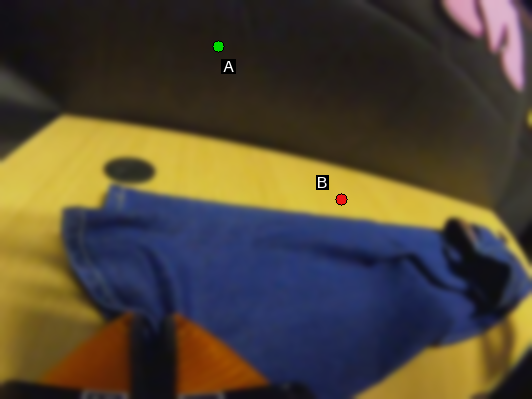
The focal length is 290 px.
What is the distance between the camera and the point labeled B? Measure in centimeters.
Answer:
34.4
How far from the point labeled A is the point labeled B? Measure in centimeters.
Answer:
23.6
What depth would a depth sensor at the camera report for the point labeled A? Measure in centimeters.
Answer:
23.7
